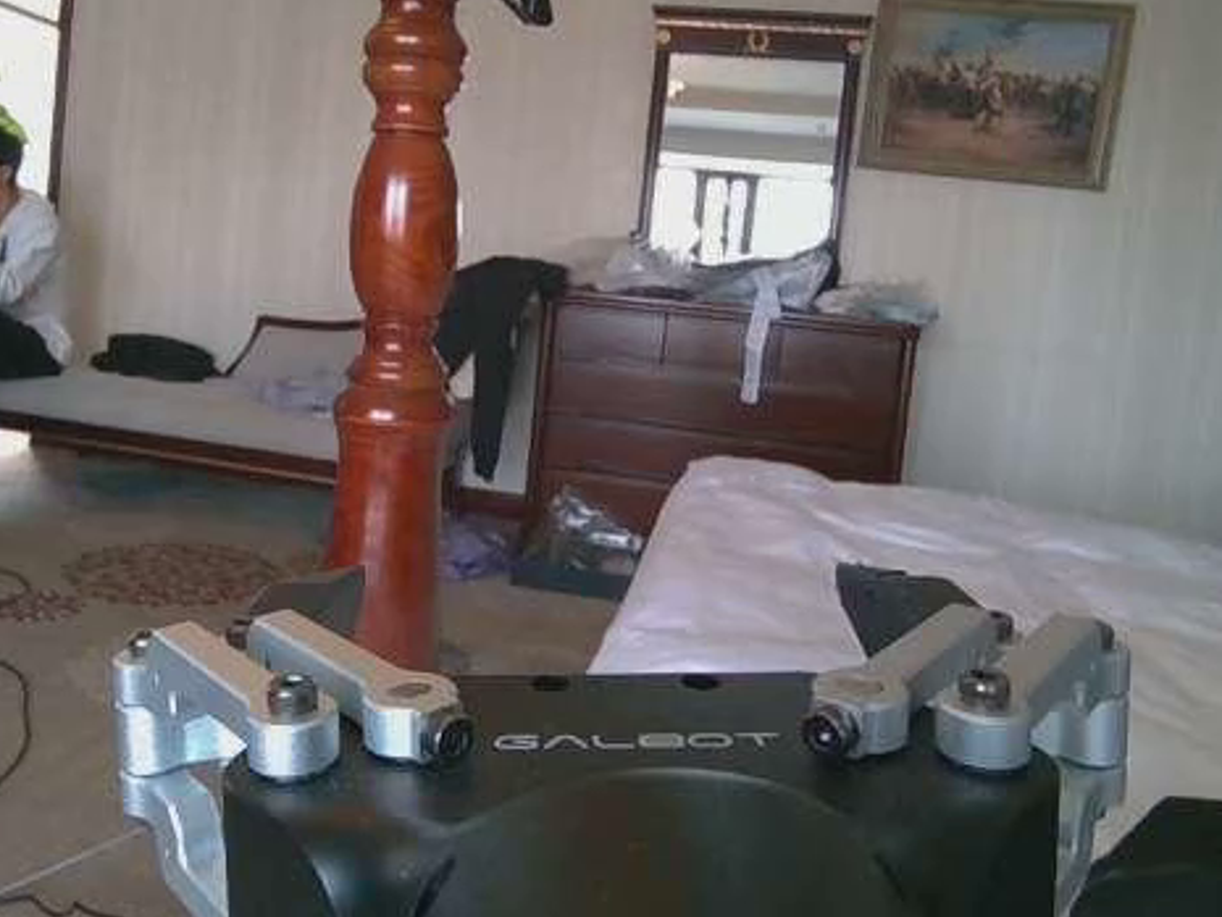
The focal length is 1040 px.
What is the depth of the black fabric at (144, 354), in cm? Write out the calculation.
Physical size ≈ 41.0 cm
Opposite edges: (105, 349), (214, 365)
Size in pixels = sqrt((214 - 105)^2 + (365 - 349)^2) = 110 px
Distance from the camera = focal length * physical size / size in pixels = 1040 * 41.0 / 110 = 387.6 cm
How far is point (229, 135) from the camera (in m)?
4.094
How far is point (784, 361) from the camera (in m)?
3.233
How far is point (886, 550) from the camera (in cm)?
135.5
